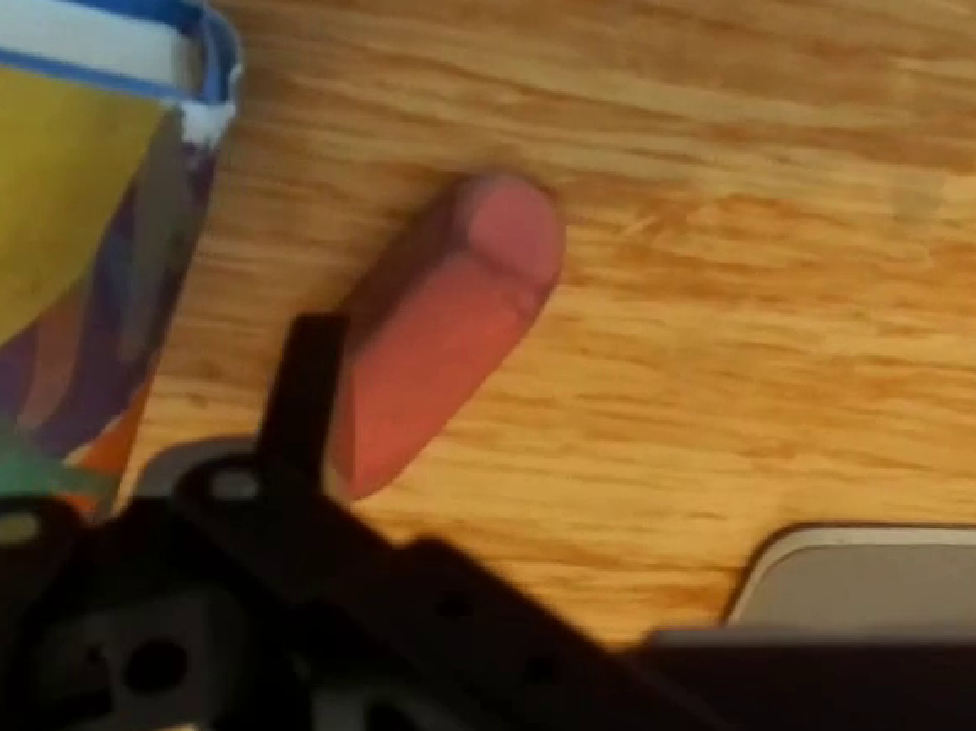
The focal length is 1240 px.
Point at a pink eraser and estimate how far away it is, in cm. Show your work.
Position in the image: (453, 333)
Endpoints: (365, 276), (483, 384)
Apparent size = √((483 − 365)² + (384 − 276)²) = 160 px
Actual size ≈ 2.3 cm
Depth = focal length × actual size ÷ apparent size = 1240 × 2.3 ÷ 160 = 17.8 cm
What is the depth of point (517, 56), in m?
0.166
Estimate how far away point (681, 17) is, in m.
0.168
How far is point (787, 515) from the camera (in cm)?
22.9
